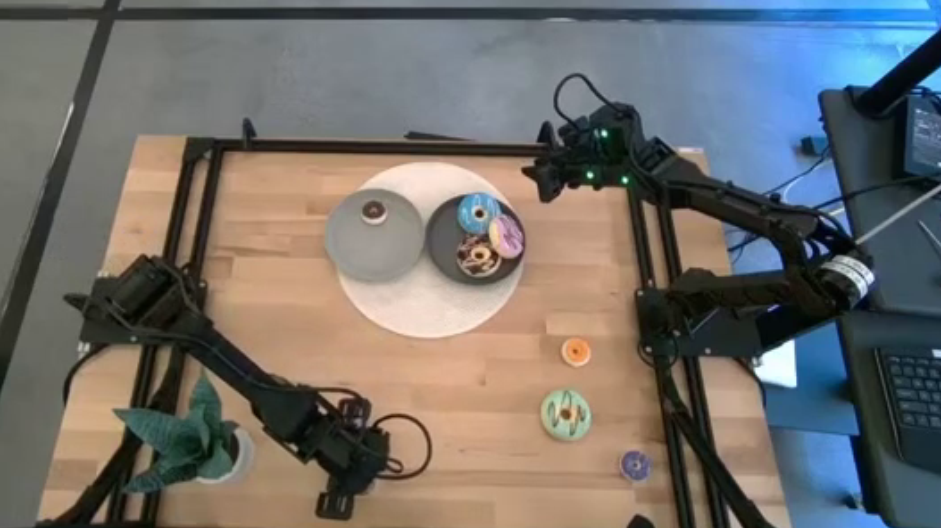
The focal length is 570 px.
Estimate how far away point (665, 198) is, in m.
0.82
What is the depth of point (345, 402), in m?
0.93
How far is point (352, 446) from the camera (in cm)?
75.8
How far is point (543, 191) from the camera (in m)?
0.91
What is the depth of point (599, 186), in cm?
92.1
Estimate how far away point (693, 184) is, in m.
0.79
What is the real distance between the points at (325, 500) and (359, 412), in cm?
13.6
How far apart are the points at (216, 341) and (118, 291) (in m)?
0.13
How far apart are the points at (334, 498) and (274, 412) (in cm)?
20.0
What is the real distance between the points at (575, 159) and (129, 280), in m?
0.68
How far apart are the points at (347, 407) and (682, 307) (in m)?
0.57
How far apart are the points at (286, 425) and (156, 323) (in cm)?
31.1
